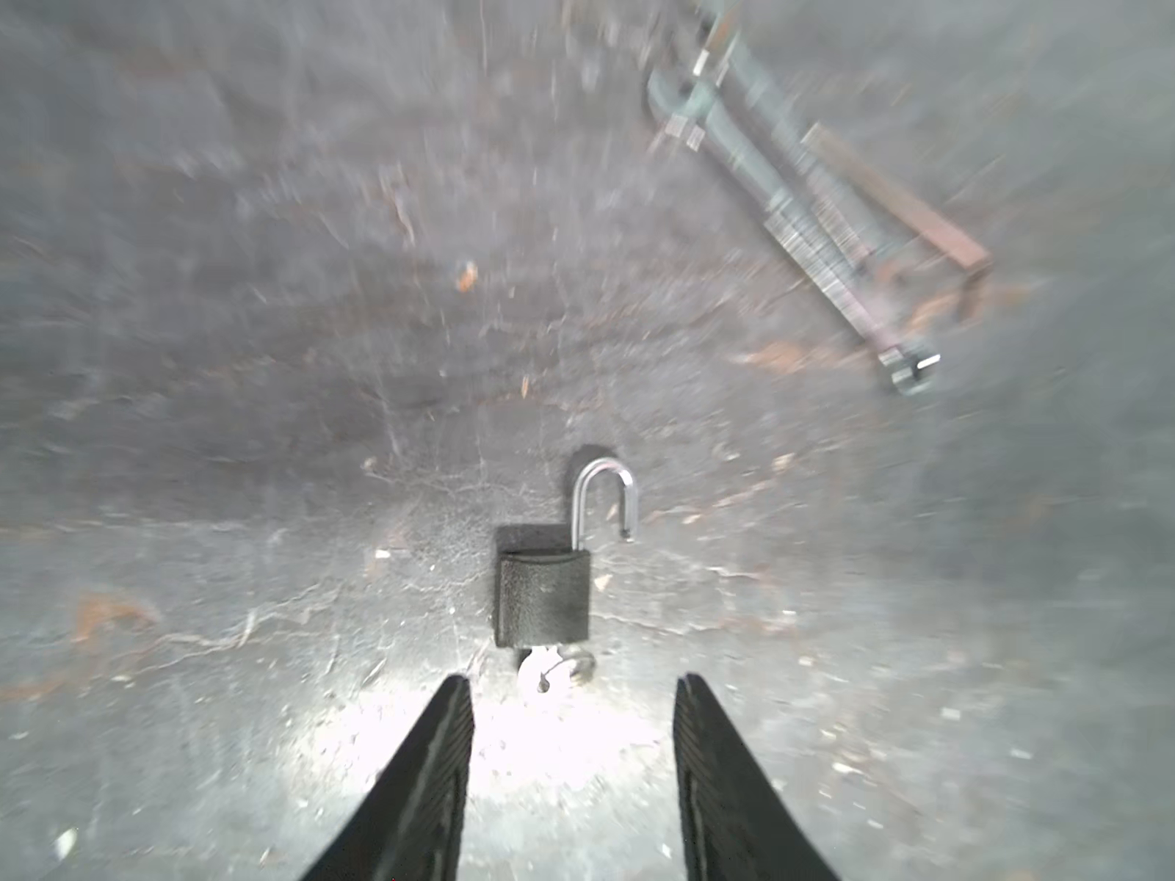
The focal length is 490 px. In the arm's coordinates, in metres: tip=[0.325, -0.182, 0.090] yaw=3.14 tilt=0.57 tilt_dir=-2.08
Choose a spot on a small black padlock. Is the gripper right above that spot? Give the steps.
Small black padlock: pixel (543, 599)
Spot straight below the gripper: (498, 599)
Error right in the image ≈ 0.015 m
Error up in the image ≈ -0.001 m
Image right, in the arm's axes = (cos(yaw), sin(yaw)) = (cos(3.14), sin(3.14)) = (-1.000, 0.002)
Image up, in the arm's axes = (-sin(yaw), cos(yaw)) = (-0.002, -1.000)
Move = error right · image right + error up · image up = 0.015 · (-1.000, 0.002) + (-0.001) · (-0.002, -1.000) = (-0.015, 0.001) m
New position = tip + move = (0.325, -0.182) + (-0.015, 0.001) = (0.310, -0.181) m
Length of the move = √((-0.015)² + 0.001²) = 0.015 m
Lined up (within 0.02 m)? 0.015 < 0.02, so yes
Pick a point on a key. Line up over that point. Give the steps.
Key: pixel (546, 670)
Spot straight below the gripper: (498, 599)
Error right in the image ≈ 0.018 m
Error up in the image ≈ -0.026 m
Image right, in the arm's axes = (cos(yaw), sin(yaw)) = (cos(3.14), sin(3.14)) = (-1.000, 0.002)
Image up, in the arm's axes = (-sin(yaw), cos(yaw)) = (-0.002, -1.000)
Move = error right · image right + error up · image up = 0.018 · (-1.000, 0.002) + (-0.026) · (-0.002, -1.000) = (-0.018, 0.026) m
New position = tip + move = (0.325, -0.182) + (-0.018, 0.026) = (0.307, -0.156) m
Length of the move = √((-0.018)² + 0.026²) = 0.032 m
Lined up before moving (within 0.02 m)? 0.032 ≥ 0.02, so no
